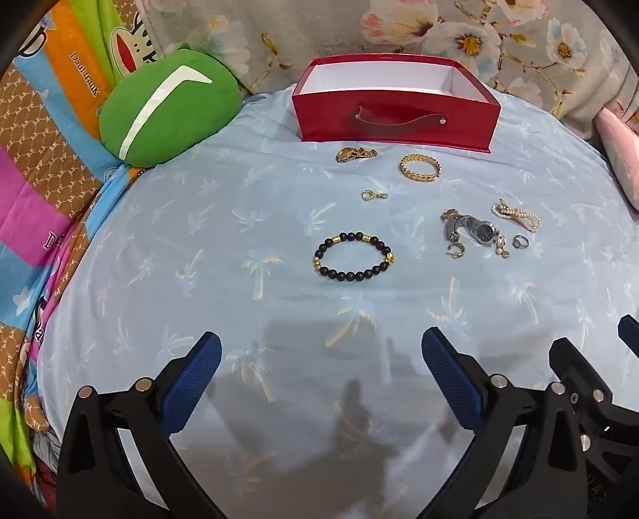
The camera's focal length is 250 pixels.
Is the separation between the open red drawer-style box at (395, 120) and the camera under 60 cm? (Use 'can't see it' if it's out of view.)
=> yes
Find the silver wristwatch. Give the pixel, then the depth in centimetres. (Use 'can't see it' if it's out of view.)
=> (475, 230), 22 cm
Estimate depth: pixel (271, 389). A rough figure will do.
=> 17 cm
Guess how far the green cushion at (168, 108) is from the lens. A rough figure will do. (Use 'can't see it' if it's out of view.)
=> 39 cm
